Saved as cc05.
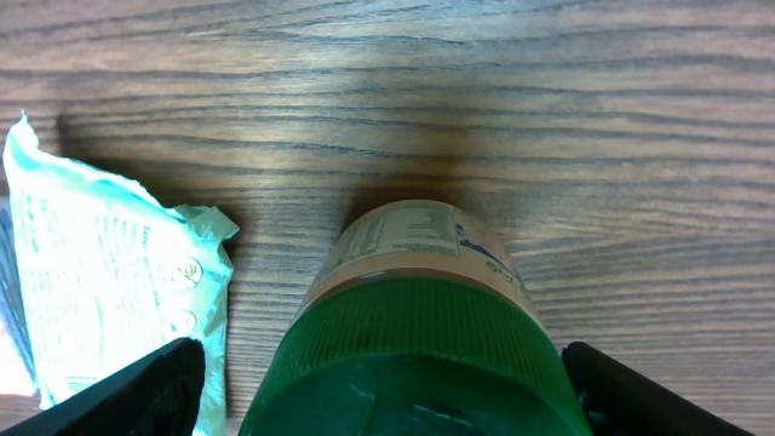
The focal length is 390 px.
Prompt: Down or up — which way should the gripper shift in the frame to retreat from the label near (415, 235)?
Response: down

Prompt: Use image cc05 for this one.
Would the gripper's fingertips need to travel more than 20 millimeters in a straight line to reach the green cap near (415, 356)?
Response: yes

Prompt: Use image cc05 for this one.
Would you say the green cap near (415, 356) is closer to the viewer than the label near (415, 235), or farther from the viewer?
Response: closer

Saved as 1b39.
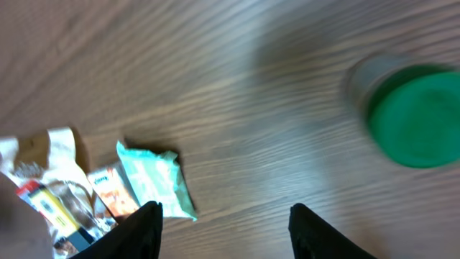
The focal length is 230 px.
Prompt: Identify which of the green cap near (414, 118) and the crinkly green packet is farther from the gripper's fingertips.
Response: the crinkly green packet

